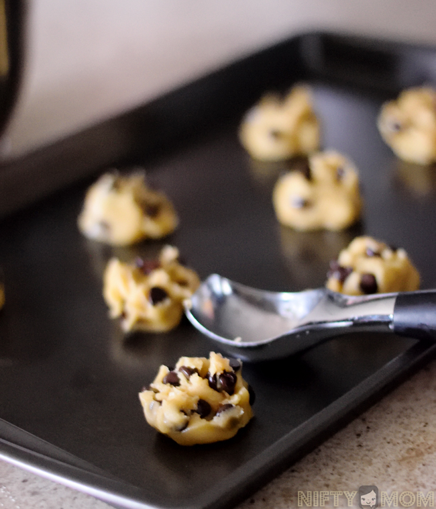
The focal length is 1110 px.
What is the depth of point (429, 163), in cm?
58.7
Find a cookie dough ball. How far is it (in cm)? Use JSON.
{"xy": [198, 400], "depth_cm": 40.3}
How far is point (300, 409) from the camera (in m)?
0.41
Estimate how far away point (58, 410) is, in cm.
42.7
